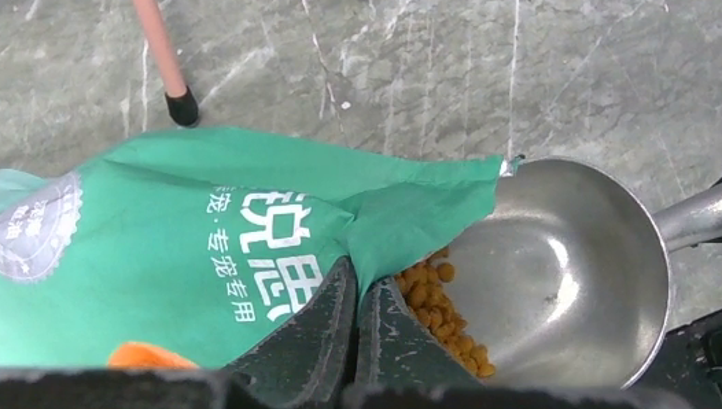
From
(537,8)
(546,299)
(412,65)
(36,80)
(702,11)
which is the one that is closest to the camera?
(546,299)

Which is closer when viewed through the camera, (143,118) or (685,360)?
(143,118)

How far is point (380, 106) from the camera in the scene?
468mm

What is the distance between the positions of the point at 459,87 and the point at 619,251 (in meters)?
0.32

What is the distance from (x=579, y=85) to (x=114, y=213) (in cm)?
43.4

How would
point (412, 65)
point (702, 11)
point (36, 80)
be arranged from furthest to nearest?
point (702, 11)
point (412, 65)
point (36, 80)

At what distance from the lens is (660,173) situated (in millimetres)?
516

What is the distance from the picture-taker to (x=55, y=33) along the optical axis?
1.392 ft

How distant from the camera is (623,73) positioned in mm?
522

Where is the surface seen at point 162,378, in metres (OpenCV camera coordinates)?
(-0.012, 0.010, 0.035)

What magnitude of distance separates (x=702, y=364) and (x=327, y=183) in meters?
0.46

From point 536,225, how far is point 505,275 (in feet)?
0.07

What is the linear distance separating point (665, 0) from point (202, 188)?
1.741ft

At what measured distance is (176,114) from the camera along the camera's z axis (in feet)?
1.38

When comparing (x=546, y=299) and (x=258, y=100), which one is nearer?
(x=546, y=299)

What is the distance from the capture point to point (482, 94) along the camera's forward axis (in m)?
0.49

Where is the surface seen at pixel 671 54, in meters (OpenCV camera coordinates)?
(0.291, -0.141, 0.536)

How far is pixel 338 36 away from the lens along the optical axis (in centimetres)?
46.9

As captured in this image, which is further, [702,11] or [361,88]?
[702,11]

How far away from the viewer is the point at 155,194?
18.2 cm

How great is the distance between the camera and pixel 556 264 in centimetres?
19.9

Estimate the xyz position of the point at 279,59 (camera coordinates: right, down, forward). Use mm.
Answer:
(-62, -111, 456)

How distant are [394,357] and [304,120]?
381 millimetres
